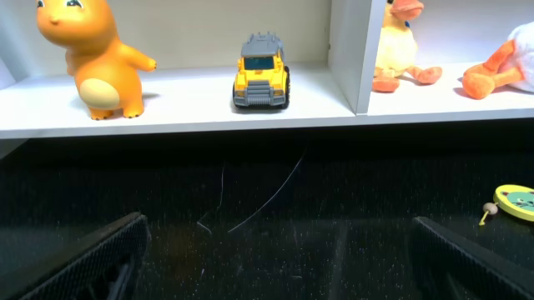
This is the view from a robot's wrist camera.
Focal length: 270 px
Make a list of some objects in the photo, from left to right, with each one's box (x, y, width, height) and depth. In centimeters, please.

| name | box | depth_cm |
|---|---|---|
| white shelf | [0, 64, 355, 75] | 35.3 |
| orange dinosaur figurine | [37, 0, 120, 120] | 28.5 |
| yellow toy truck | [233, 32, 57, 76] | 28.1 |
| white shelf | [365, 62, 169, 61] | 31.5 |
| yellow duck plush toy | [372, 0, 70, 92] | 33.9 |
| white orange plush toy | [462, 22, 72, 77] | 31.8 |
| yellow rattle drum | [479, 184, 55, 42] | 29.1 |

